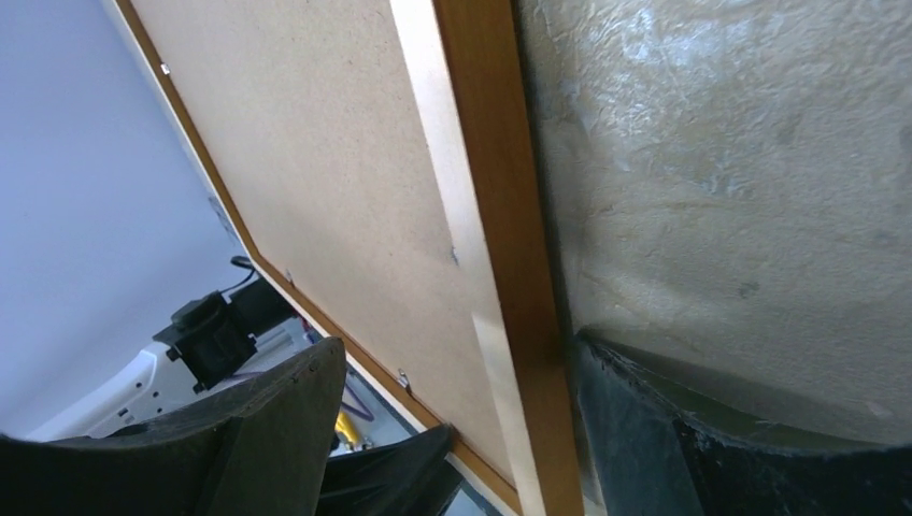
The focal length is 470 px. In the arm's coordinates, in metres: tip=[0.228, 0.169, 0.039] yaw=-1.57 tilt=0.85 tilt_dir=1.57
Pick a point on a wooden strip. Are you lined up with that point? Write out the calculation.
Wooden strip: at (495, 486)
Going straight down, the gripper lands at: (472, 337)
Error right in the image ≈ 0.017 m
Error up in the image ≈ -0.106 m
Image right, in the arm's axes = (cos(yaw), sin(yaw)) = (cos(-1.57), sin(-1.57)) = (0.001, -1.000)
Image up, in the arm's axes = (-sin(yaw), cos(yaw)) = (1.000, 0.001)
Move = error right × image right + error up × image up = 0.017 × (0.001, -1.000) + (-0.106) × (1.000, 0.001) = (-0.106, -0.017) m
New position = tip + move = (0.228, 0.169) + (-0.106, -0.017) = (0.122, 0.152) m
Length of the move = √((-0.106)² + (-0.017)²) = 0.107 m
Lined up (within 0.02 m)? 0.107 ≥ 0.02, so no
